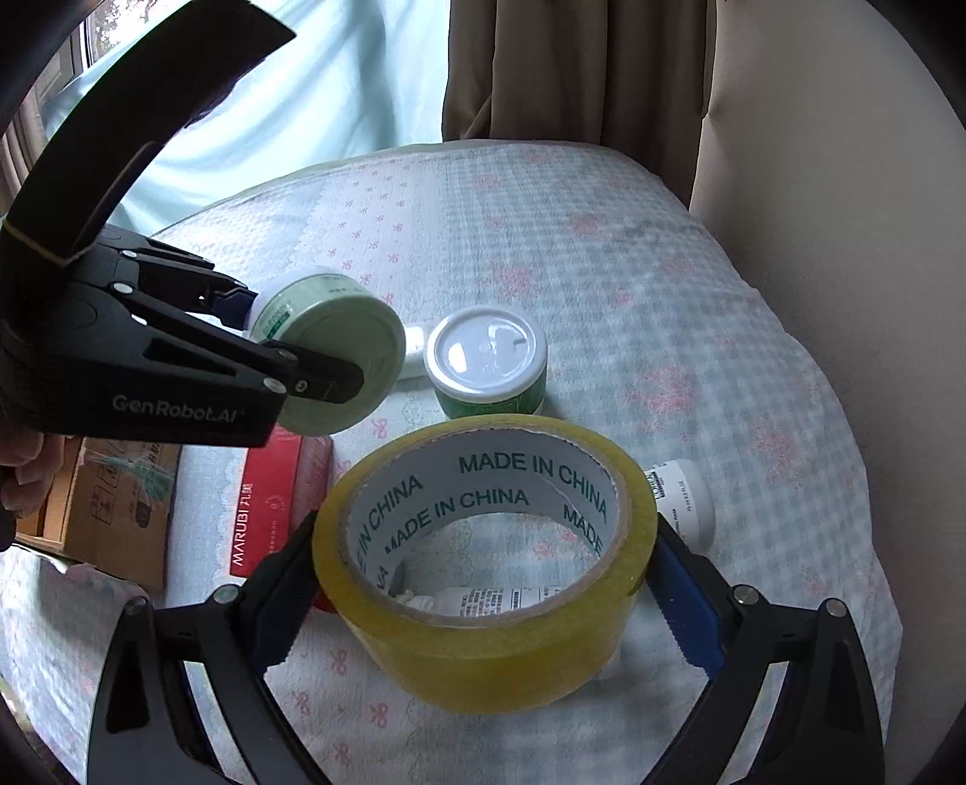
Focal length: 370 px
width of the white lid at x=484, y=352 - 7cm
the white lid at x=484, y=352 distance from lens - 20cm
